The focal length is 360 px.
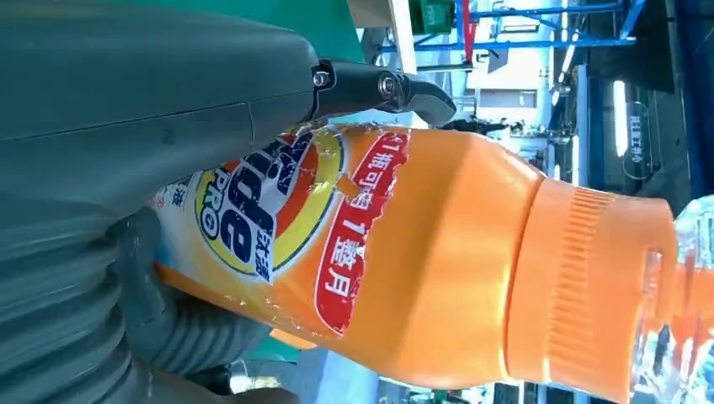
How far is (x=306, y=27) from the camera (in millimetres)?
685
